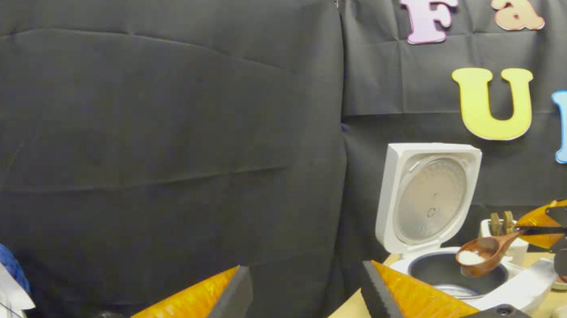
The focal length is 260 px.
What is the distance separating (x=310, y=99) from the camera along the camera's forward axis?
102.3 cm

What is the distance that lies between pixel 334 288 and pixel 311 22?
1.51 meters

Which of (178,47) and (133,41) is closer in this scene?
(133,41)

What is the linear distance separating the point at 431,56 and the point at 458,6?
373 mm

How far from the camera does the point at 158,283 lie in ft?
1.88

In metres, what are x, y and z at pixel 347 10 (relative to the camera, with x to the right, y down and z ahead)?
(0.353, -0.972, 1.216)

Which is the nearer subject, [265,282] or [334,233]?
[265,282]

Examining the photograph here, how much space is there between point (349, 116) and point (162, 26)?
3.005ft

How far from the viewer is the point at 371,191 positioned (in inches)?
42.35

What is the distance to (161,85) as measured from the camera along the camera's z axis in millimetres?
564

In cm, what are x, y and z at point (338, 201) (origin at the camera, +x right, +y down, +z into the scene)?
(25.4, 22.5, 116.4)

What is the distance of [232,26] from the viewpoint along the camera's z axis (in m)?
0.72

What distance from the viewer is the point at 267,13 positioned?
2.741ft

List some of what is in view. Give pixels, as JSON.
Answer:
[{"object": "wooden spoon", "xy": [486, 250]}, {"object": "open rice cooker", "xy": [458, 273]}]

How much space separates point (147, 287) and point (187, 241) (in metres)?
0.20

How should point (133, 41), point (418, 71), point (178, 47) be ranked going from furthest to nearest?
point (418, 71)
point (178, 47)
point (133, 41)

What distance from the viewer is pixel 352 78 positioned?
46.19 inches

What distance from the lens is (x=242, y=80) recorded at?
0.78 m
